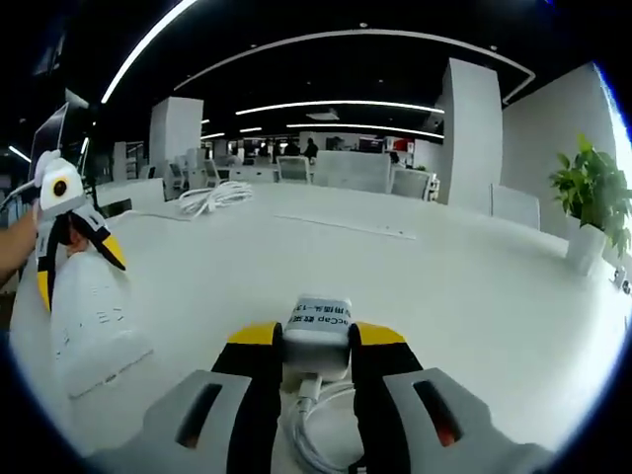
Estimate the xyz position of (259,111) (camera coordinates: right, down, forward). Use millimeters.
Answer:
(-1413, -3051, 4381)

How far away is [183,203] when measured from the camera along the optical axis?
0.42 meters

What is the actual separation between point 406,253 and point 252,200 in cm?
45.5

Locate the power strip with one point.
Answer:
(89, 316)

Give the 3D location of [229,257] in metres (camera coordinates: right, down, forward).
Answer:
(-0.110, 0.029, 0.249)

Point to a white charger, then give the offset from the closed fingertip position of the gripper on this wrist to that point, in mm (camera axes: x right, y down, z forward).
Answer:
[319,331], offset (-10, -8, -33)

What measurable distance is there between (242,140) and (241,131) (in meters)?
0.24

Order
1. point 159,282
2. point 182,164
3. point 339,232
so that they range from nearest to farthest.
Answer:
point 159,282, point 339,232, point 182,164

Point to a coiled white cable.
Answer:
[212, 197]

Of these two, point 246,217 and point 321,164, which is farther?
point 321,164

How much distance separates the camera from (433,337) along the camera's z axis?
13.4 centimetres

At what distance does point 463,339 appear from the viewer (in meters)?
0.13

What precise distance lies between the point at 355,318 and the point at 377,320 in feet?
0.06

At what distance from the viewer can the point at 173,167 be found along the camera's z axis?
132.29 inches

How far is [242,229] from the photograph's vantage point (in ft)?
1.15

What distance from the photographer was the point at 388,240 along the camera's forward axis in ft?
1.12

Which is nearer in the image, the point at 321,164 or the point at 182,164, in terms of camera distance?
the point at 321,164

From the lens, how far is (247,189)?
0.58m

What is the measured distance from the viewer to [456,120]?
5.794 feet

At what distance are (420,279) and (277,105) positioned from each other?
509.7cm
